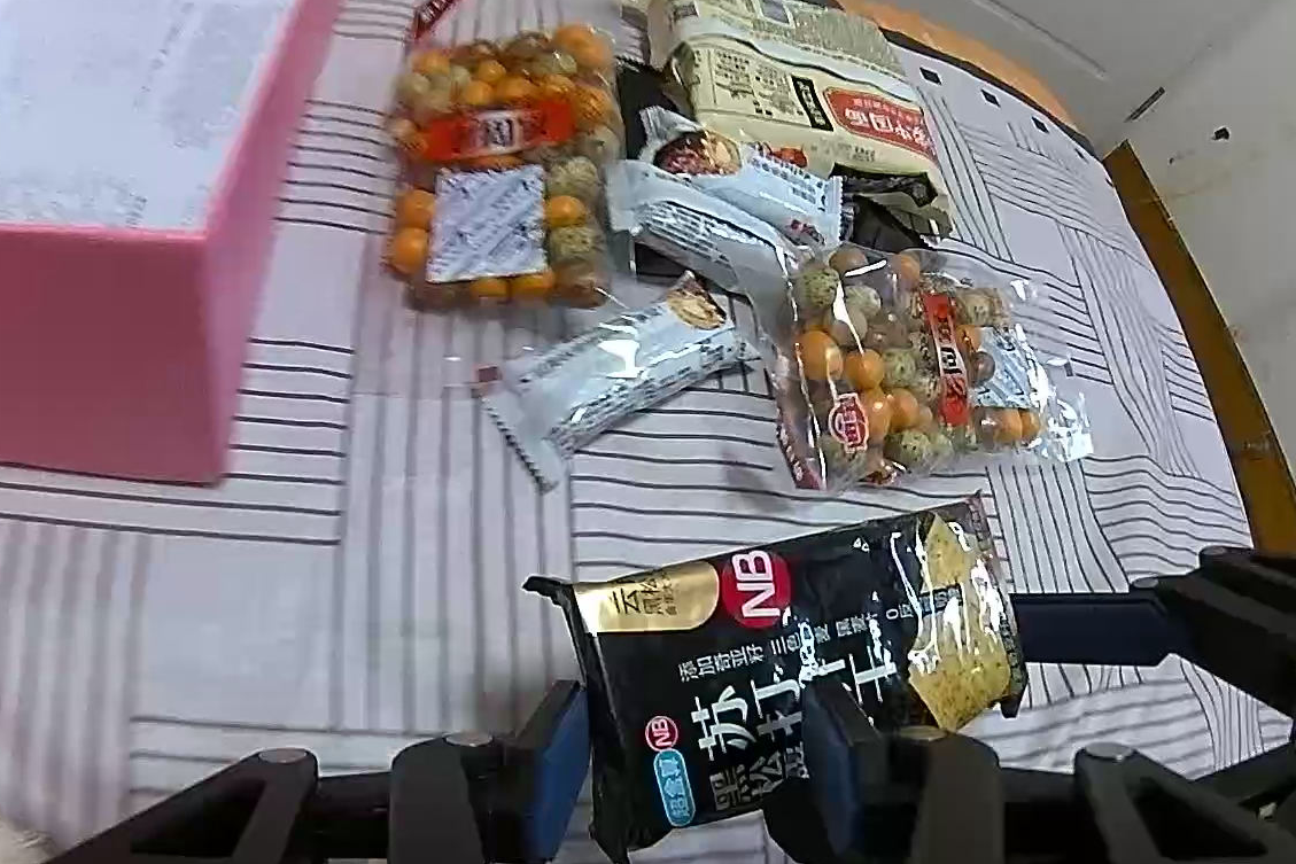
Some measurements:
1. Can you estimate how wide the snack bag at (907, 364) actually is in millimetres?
88 millimeters
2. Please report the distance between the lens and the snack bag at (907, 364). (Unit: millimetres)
321 millimeters
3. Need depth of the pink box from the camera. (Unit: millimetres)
154 millimeters
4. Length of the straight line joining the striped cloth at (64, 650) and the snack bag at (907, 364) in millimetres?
302 millimeters
